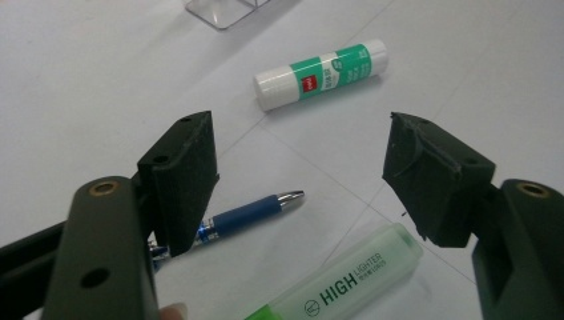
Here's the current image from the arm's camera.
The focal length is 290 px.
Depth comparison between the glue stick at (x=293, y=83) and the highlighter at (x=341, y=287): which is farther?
The glue stick.

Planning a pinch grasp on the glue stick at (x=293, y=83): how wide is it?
That'd be about 0.023m.

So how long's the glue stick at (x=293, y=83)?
It measures roughly 0.096m.

